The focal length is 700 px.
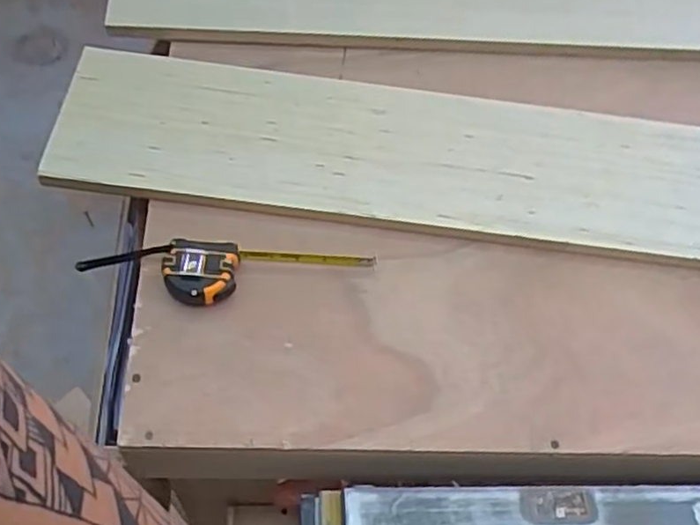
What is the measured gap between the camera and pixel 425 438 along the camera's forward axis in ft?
2.00

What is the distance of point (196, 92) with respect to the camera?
2.428ft

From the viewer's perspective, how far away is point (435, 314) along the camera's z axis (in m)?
0.67

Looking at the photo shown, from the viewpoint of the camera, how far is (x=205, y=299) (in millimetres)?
627

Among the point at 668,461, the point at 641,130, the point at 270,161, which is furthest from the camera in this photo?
the point at 641,130

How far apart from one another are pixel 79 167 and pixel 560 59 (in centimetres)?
56.8

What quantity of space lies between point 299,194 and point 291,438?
24.2cm

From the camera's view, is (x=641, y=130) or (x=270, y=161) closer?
(x=270, y=161)

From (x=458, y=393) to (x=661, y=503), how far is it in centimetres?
19.0

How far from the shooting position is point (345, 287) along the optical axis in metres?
0.67

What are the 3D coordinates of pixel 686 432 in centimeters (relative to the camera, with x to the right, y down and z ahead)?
(30.3, 15.3, 64.6)

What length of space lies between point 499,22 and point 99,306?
120.5 cm

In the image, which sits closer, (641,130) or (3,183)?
(641,130)

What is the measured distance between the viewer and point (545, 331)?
673mm

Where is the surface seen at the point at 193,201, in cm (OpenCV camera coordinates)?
(-15.6, -6.1, 68.9)

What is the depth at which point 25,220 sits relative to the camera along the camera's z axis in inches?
65.65

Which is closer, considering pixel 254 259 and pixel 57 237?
pixel 254 259

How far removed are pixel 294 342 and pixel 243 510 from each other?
13.31 inches

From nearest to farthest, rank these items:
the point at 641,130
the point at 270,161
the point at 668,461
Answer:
the point at 668,461 < the point at 270,161 < the point at 641,130

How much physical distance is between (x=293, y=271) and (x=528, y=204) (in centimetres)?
25.6

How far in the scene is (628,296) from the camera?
2.291 feet

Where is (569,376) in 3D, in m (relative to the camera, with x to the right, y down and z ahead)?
(0.201, 0.105, 0.654)

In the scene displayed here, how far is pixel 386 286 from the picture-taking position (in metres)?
0.68
